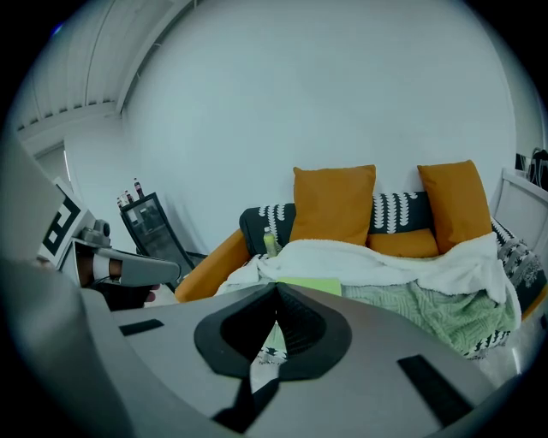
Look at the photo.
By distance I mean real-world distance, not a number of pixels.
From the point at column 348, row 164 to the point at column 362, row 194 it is 21 centimeters.
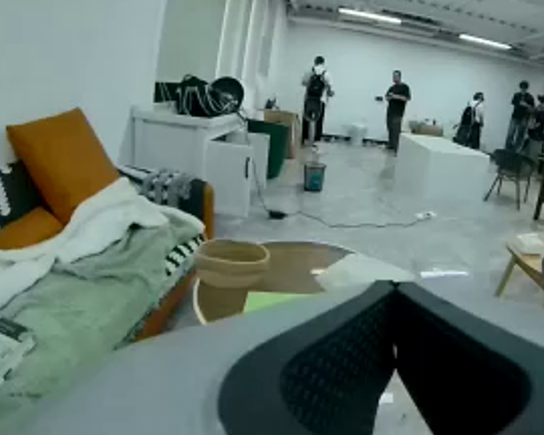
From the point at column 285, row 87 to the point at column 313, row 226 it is 325 centimeters.
